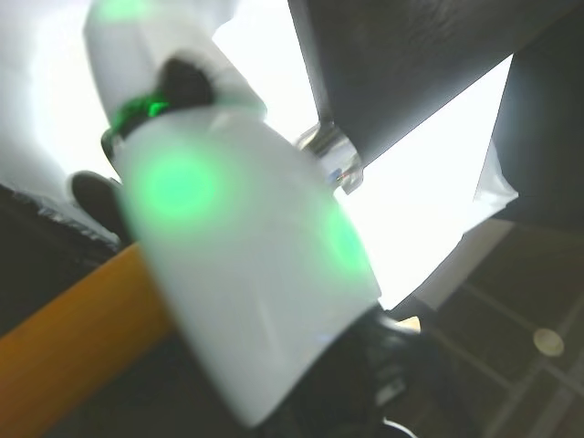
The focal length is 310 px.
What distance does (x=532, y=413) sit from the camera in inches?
71.52

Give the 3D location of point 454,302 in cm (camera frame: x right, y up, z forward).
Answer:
(111.4, -41.7, 220.7)

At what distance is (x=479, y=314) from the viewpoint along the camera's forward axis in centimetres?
216.5

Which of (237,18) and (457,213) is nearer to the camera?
(237,18)

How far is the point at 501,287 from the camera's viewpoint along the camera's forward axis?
218.6cm

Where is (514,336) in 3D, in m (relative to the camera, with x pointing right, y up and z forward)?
(1.461, -0.627, 2.045)

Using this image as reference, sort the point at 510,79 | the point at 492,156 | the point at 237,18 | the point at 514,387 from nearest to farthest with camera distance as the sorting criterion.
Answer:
1. the point at 237,18
2. the point at 510,79
3. the point at 492,156
4. the point at 514,387

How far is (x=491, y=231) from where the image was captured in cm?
226.0

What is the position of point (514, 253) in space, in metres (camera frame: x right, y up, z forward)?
(1.594, -0.055, 2.240)

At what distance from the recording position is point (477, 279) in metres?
2.23

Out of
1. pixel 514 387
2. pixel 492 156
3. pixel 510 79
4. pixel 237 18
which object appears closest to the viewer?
pixel 237 18

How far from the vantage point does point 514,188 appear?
702 mm

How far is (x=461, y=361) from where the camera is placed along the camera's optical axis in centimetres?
209.6

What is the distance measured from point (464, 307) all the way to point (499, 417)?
0.73 m

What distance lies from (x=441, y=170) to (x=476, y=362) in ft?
6.75

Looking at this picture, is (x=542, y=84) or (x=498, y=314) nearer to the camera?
(x=542, y=84)

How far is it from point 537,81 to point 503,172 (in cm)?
22.8

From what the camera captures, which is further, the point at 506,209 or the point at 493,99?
the point at 506,209

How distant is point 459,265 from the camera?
2.22 metres

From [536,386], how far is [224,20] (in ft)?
8.22

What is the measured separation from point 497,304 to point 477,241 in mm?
479

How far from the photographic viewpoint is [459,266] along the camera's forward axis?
7.277 ft

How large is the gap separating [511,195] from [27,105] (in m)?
0.83
